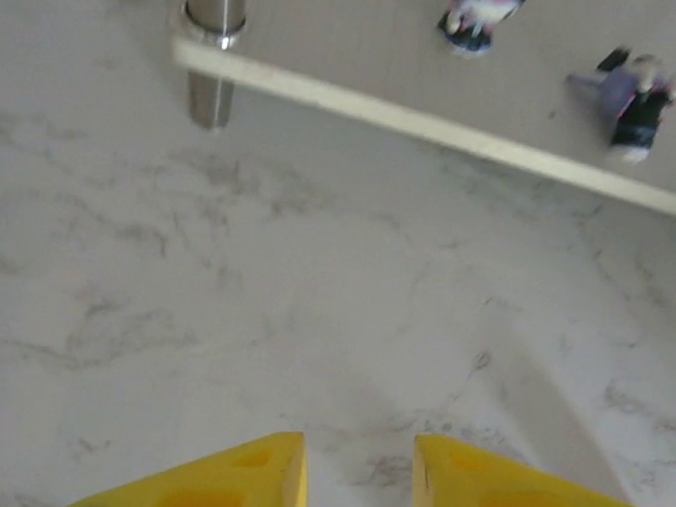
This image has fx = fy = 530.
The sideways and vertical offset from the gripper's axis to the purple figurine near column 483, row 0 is 5.4 cm right and 7.3 cm up.
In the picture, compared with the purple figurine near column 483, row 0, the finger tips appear lower.
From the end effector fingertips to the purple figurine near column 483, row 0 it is 23.3 cm.
